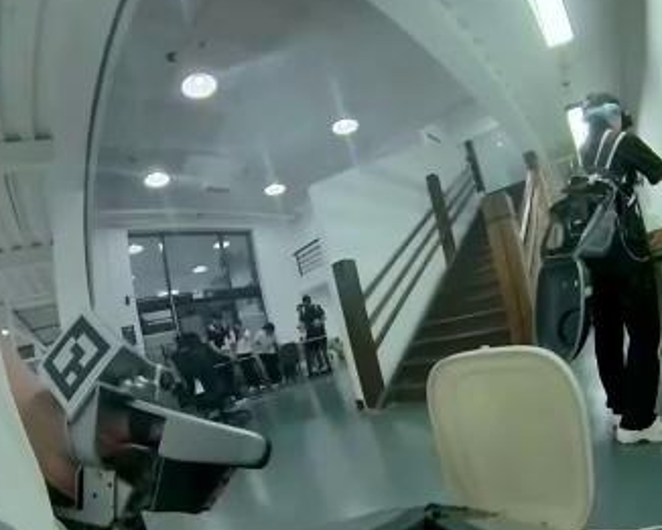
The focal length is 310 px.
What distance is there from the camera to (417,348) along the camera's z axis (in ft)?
9.455

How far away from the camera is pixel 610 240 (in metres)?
0.879

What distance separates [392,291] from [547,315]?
198.8cm

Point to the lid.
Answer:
[512,435]

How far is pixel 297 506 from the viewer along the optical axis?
3.845 feet

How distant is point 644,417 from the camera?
0.676m

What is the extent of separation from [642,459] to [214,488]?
4.335 feet

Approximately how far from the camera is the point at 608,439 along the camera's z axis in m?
0.768

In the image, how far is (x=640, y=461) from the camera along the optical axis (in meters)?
0.553

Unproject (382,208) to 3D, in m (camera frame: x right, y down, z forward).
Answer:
(0.564, -0.655, 3.537)

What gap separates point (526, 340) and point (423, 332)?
1673mm

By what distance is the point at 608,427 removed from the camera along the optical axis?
33.50 inches

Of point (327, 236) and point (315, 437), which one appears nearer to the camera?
point (315, 437)

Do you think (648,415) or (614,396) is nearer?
(648,415)

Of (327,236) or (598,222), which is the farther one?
(327,236)

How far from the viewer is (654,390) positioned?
0.691 meters

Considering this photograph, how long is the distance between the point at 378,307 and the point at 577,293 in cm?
201.8

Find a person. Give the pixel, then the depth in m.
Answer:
[630,279], 0.826 m

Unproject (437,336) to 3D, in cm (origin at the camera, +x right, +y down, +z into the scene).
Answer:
(104.7, 68.7, 286.8)
